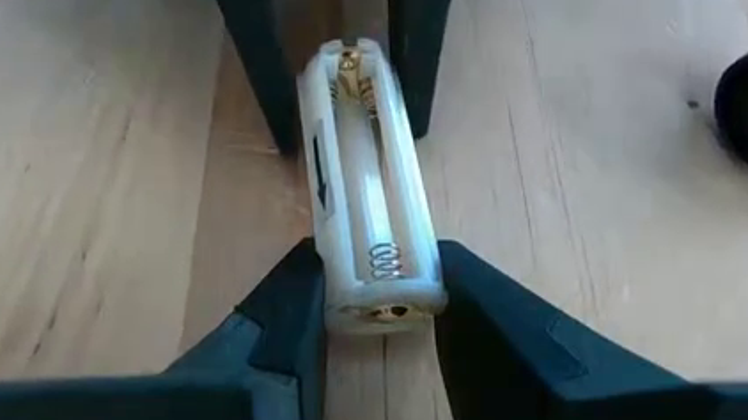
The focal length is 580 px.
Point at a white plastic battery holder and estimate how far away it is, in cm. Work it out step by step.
Pixel: (366, 186)
Edges: (310, 194), (420, 178)
Size in pixels = sqrt((420 - 310)**2 + (194 - 178)**2) = 111 px
True size ~ 1.9 cm
Distance = focal length * true size / size in pixels = 580 * 1.9 / 111 = 9.9 cm
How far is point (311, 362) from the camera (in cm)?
7.6
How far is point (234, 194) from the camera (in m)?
0.121
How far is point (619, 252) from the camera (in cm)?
11.4
